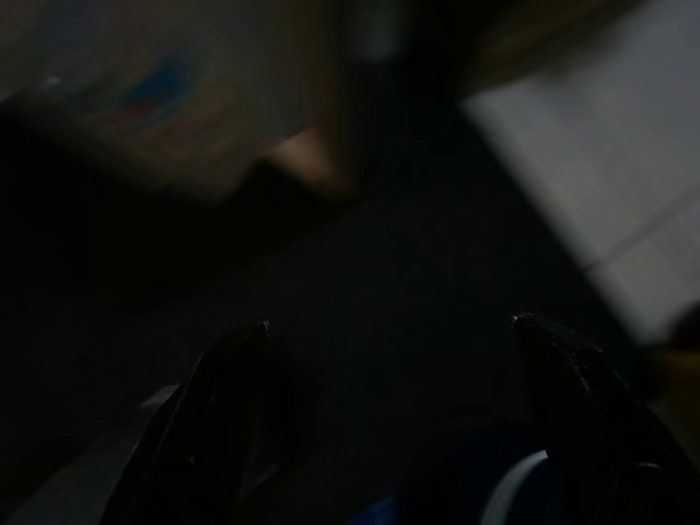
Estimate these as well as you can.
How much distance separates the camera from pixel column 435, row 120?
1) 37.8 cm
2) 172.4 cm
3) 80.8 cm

3)

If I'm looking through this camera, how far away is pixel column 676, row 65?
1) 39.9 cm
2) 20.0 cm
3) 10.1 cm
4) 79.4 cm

4)

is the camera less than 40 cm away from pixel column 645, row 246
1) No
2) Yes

1)

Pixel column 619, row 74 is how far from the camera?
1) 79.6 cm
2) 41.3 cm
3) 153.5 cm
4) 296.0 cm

1)

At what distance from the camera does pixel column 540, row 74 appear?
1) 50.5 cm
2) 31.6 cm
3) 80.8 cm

3)

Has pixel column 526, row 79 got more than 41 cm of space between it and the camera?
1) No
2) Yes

2)

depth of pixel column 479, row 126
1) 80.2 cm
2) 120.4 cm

1)

